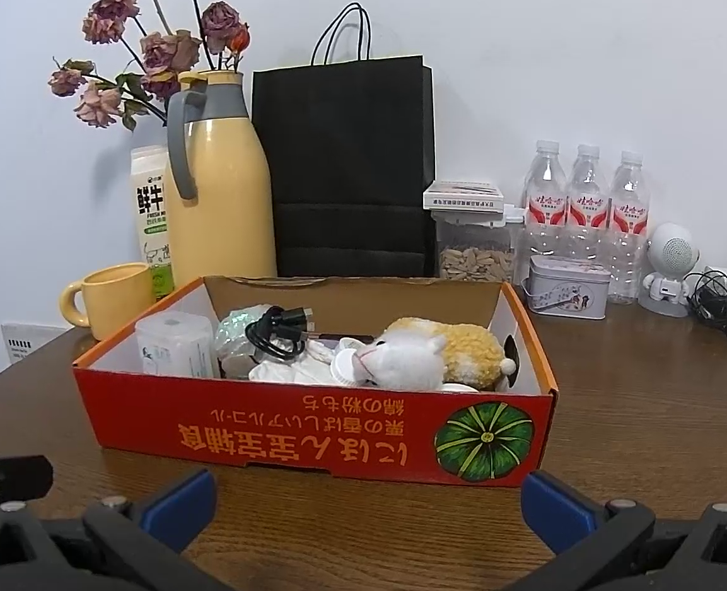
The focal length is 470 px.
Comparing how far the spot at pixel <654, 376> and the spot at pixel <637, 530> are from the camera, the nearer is the spot at pixel <637, 530>.
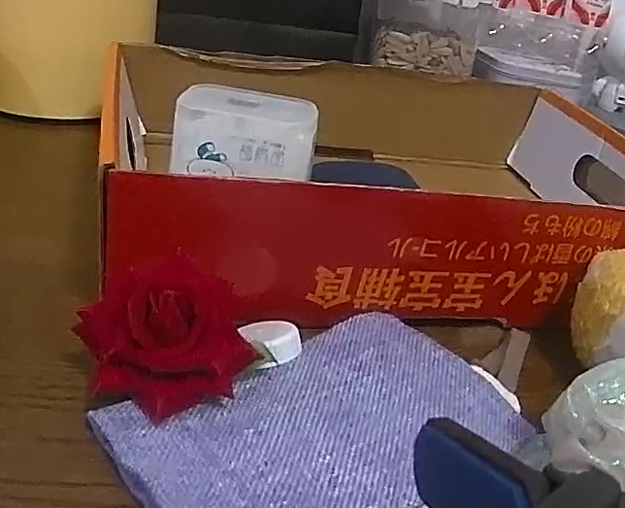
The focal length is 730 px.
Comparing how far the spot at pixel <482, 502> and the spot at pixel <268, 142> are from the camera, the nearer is the spot at pixel <482, 502>.
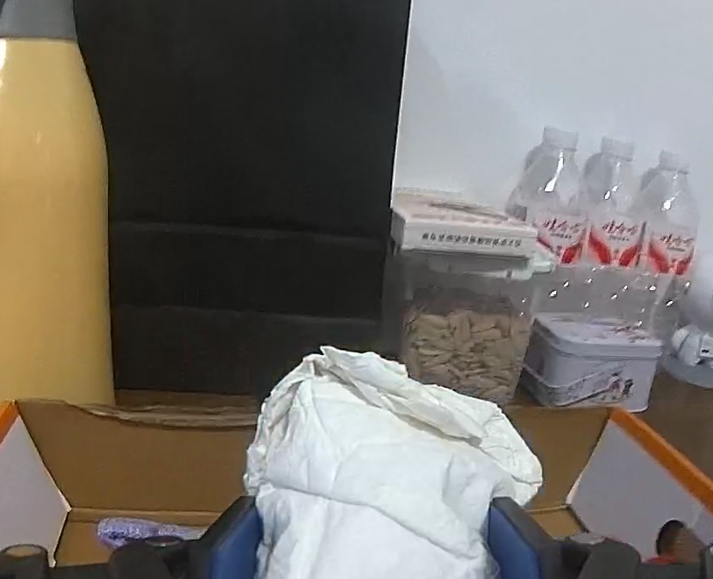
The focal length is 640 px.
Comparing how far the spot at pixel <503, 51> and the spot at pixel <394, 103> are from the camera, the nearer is the spot at pixel <394, 103>.
